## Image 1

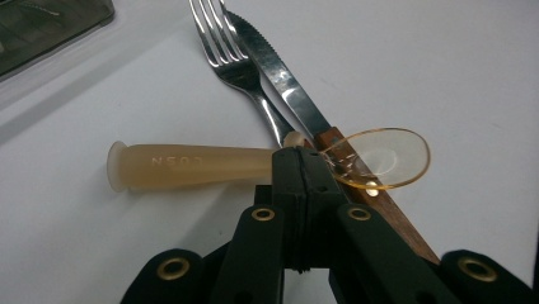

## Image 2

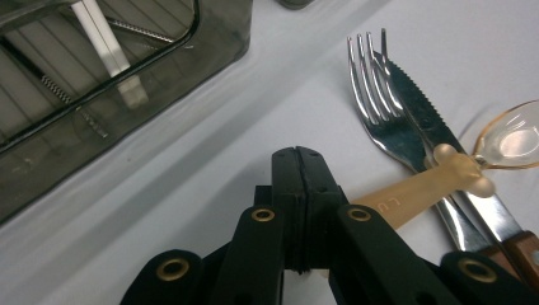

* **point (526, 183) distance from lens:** 5.1 in.
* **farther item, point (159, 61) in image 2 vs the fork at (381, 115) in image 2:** The fork at (381, 115) in image 2.
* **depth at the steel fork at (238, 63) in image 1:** 6.2 in.
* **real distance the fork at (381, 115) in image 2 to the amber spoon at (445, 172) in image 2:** 1.8 in.
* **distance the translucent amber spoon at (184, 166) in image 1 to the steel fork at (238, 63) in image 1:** 3.0 in.
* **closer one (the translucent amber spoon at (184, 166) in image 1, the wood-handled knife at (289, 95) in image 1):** The translucent amber spoon.
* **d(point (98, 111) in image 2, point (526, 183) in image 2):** 7.3 in.
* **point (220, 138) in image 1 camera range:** 5.4 in.
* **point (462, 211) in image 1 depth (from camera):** 5.3 in.
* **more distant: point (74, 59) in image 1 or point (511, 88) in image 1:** Point (511, 88) in image 1.
